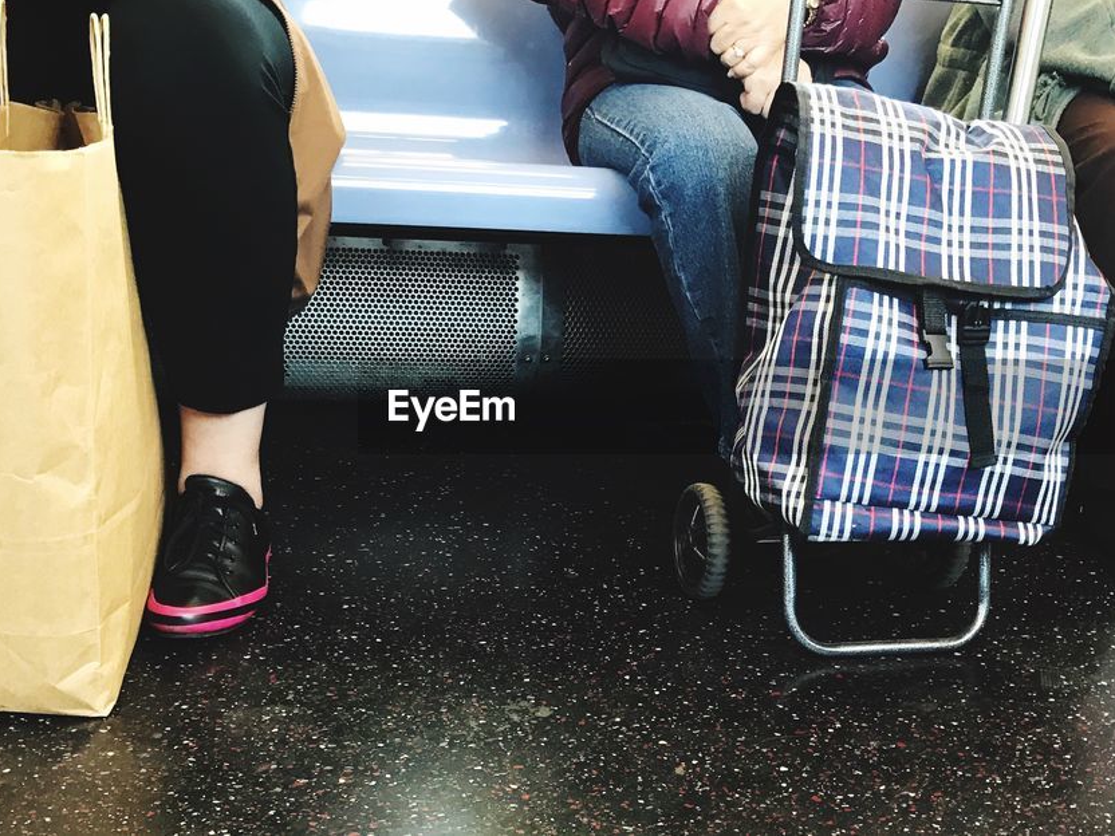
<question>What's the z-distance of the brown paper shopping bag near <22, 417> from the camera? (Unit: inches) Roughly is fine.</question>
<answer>Depth: 37 inches.</answer>
